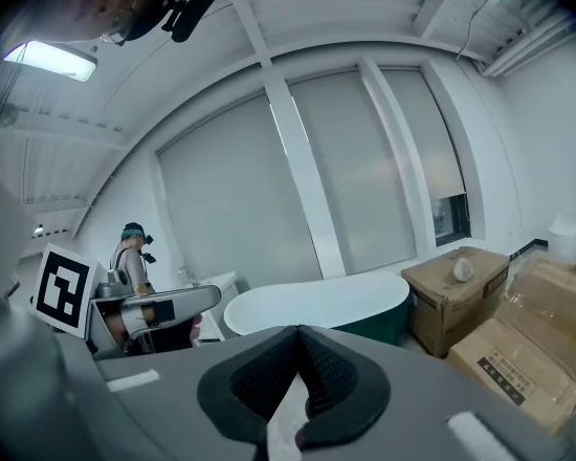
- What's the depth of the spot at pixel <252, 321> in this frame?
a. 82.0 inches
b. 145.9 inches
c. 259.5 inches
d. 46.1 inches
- d.
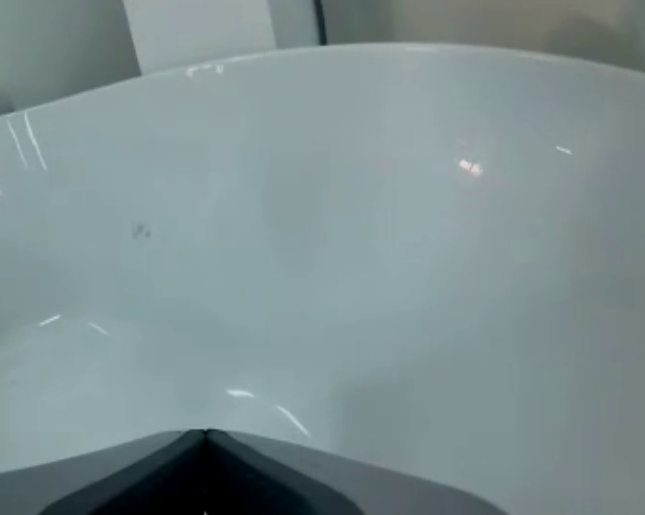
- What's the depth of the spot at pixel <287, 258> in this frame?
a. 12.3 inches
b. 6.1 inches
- a.
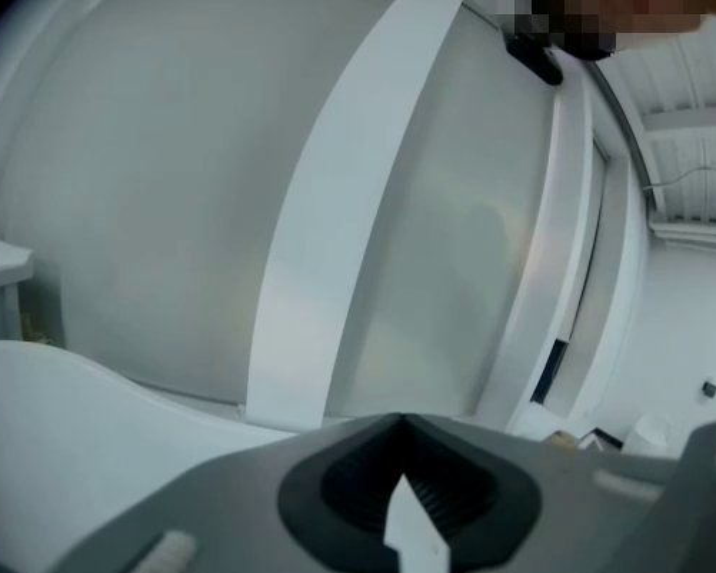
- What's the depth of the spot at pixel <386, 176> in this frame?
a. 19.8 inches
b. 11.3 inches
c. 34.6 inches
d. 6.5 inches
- a.
